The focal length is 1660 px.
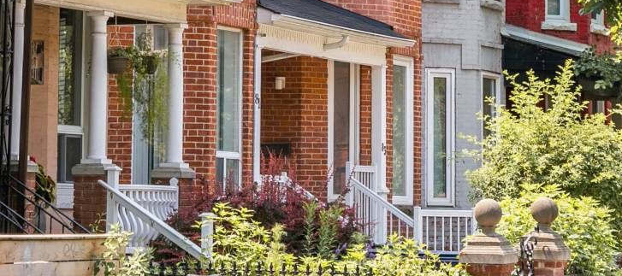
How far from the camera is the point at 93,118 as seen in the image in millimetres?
19137

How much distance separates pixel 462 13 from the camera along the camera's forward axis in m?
28.1

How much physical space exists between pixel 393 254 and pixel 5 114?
4.01 m

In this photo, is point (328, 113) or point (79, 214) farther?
point (328, 113)

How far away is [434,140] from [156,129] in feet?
25.5

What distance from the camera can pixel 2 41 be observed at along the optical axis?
1606cm

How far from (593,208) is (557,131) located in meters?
2.53

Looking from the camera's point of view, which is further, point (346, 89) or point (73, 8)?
point (346, 89)

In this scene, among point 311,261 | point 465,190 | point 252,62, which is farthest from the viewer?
point 465,190

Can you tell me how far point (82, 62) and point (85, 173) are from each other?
2182 mm

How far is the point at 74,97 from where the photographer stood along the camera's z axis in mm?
20694

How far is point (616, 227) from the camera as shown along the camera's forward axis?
2072 cm

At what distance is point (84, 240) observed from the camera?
11.7 meters

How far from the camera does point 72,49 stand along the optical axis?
2071 centimetres

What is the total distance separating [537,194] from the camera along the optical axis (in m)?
19.2

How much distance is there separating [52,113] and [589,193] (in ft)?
21.9

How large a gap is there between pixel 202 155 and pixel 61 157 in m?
2.03

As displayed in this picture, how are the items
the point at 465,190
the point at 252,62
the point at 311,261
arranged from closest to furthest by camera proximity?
the point at 311,261
the point at 252,62
the point at 465,190

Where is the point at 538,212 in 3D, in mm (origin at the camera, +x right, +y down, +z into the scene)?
(2204, 719, 16212)

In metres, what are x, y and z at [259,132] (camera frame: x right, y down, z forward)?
(-0.73, -0.07, 23.69)

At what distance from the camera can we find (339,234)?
20.1m

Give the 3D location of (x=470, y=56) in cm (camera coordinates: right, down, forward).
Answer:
(269, -138, 2815)

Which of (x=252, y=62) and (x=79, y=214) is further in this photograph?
(x=252, y=62)
